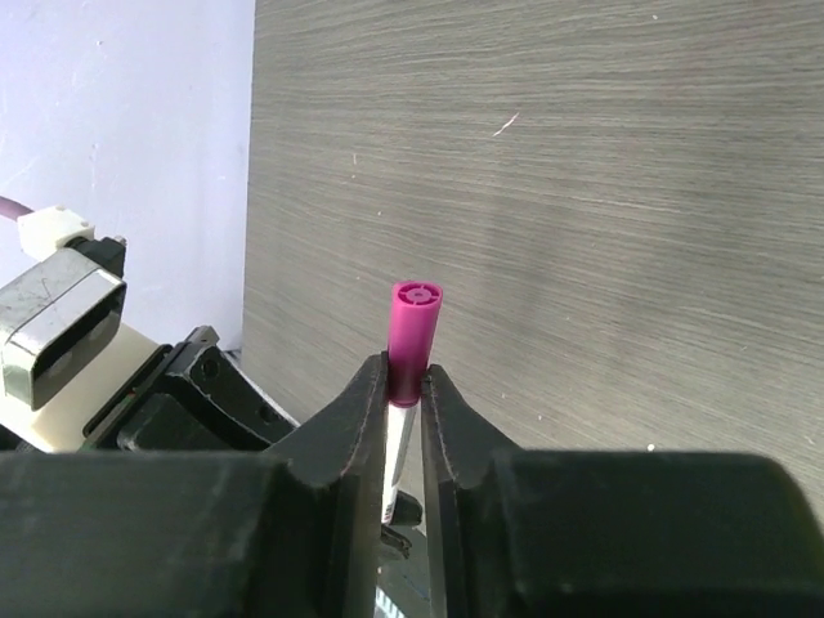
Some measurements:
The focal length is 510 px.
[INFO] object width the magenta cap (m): 0.011
